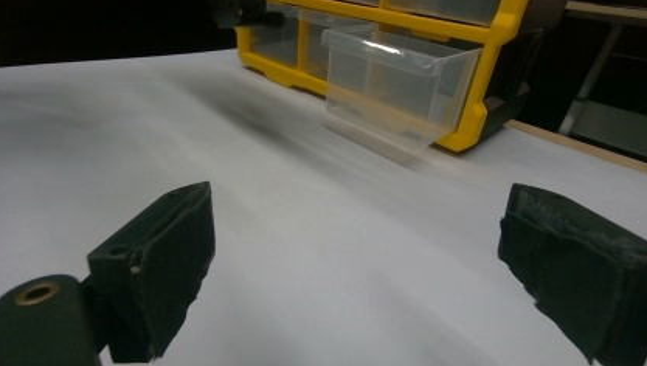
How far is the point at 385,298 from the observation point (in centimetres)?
18.7

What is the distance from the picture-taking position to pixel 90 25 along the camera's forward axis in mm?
617

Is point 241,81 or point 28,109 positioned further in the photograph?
point 241,81

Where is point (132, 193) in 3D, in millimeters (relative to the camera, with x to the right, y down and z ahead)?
(-141, 7, 248)

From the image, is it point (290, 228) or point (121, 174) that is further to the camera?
point (121, 174)

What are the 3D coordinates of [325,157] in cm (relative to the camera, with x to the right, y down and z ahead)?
(0.2, -2.4, 31.8)

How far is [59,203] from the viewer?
23.1cm

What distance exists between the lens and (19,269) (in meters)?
0.183

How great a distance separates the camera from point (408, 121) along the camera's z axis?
0.287 metres

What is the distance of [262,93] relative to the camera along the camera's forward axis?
0.451m

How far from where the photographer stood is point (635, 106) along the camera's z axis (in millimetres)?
976

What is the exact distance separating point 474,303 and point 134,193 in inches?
9.44

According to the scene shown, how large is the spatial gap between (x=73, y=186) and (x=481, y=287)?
0.954 ft

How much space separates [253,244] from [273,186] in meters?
0.067

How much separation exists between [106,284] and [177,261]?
0.048 ft

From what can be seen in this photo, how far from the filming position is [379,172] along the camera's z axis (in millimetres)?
303

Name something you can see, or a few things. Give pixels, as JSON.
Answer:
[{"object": "clear drawer", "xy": [397, 78]}]

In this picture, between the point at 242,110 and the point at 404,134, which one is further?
the point at 242,110
